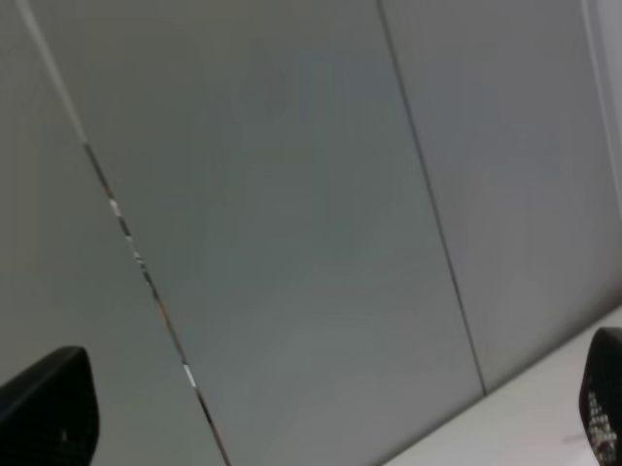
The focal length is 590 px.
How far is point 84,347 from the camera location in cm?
47.9

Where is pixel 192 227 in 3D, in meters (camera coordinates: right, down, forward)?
(-0.105, -0.008, 0.503)

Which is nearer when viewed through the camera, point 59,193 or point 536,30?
point 59,193

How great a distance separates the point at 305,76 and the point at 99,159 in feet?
0.627

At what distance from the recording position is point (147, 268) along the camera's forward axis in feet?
1.610

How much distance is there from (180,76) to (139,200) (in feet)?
0.344

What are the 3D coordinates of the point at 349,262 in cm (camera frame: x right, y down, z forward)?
(3.3, 2.6, 58.6)

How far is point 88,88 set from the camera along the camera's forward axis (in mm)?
444

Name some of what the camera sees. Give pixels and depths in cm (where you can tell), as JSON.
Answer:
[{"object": "grey wall", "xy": [293, 215], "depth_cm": 54.6}, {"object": "table", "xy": [530, 427]}]

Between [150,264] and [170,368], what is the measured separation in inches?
3.78

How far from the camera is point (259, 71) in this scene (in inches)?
19.87

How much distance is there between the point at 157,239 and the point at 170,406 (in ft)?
0.497

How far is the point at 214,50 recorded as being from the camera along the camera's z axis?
48.3 centimetres

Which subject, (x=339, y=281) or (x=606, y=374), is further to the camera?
(x=339, y=281)

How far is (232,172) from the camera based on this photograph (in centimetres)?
51.0

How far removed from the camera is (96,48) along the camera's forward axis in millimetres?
441

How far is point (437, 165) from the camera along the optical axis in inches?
24.31
